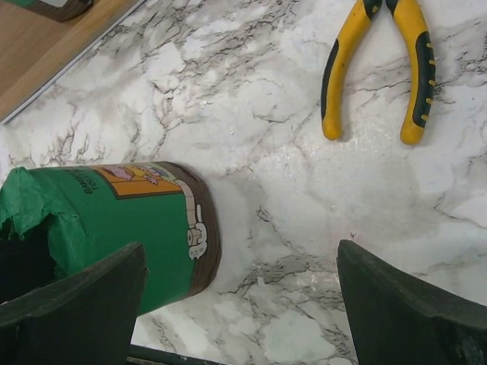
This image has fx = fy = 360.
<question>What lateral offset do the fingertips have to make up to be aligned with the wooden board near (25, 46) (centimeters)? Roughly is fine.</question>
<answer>From here, 25 centimeters to the left.</answer>
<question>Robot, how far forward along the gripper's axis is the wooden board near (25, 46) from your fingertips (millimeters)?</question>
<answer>Around 315 millimeters to go.</answer>
